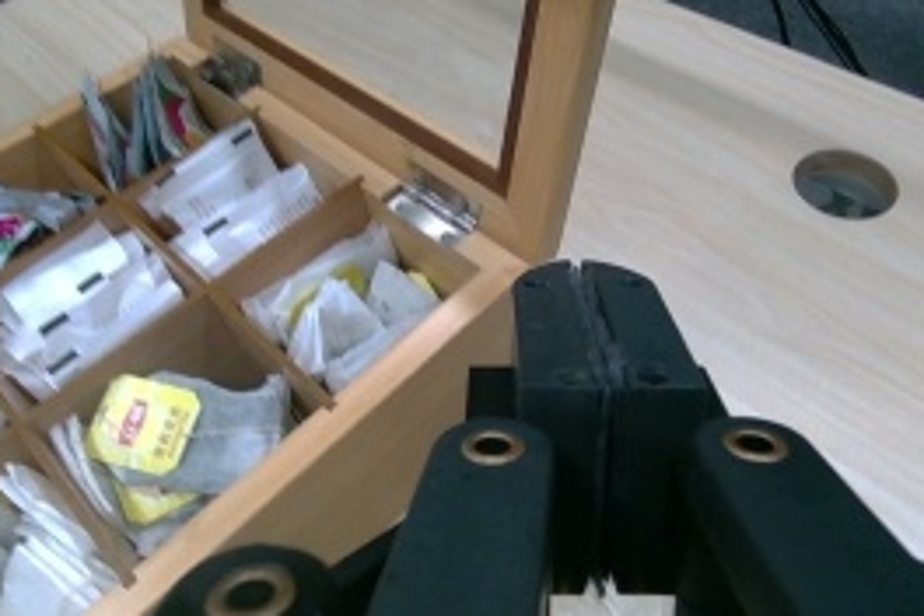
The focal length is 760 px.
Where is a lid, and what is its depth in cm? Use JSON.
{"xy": [421, 29], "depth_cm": 27.0}
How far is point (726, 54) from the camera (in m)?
0.452
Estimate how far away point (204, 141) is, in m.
0.315
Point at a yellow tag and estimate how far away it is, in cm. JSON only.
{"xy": [148, 407], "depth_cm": 24.7}
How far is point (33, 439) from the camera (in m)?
0.228
